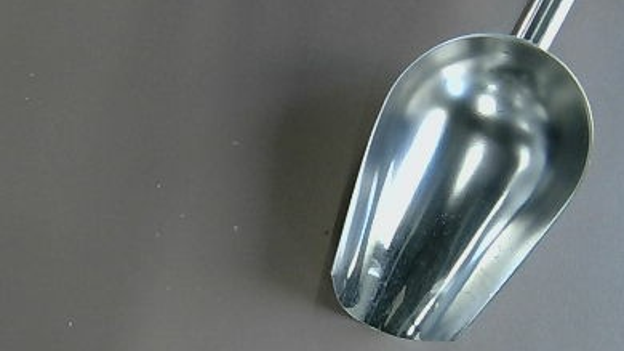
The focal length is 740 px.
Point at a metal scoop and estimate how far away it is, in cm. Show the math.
Location: (474, 162)
Edge pixels: (424, 54), (591, 138)
Size in the image = √((591 − 424)² + (138 − 54)²) = 187 px
Physical size ≈ 8.3 cm
Distance from the camera = focal length × physical size / size in the image = 740 × 8.3 / 187 = 32.8 cm
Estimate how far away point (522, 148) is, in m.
0.345
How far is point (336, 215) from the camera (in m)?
0.369
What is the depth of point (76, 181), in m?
0.363
